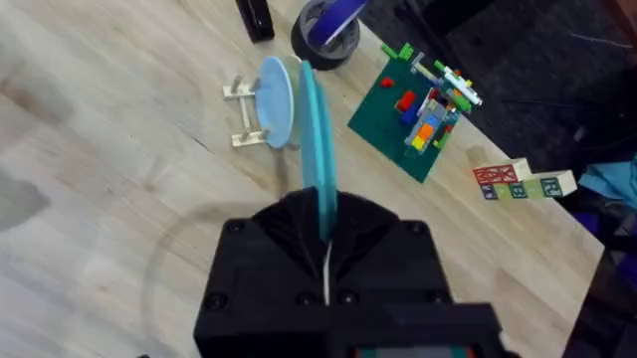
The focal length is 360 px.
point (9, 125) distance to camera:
419mm
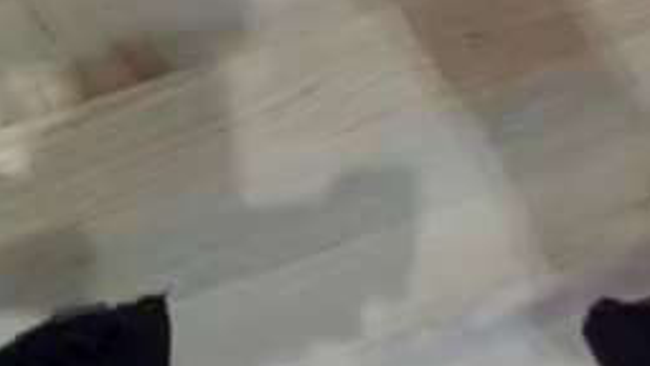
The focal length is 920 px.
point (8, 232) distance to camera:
361mm
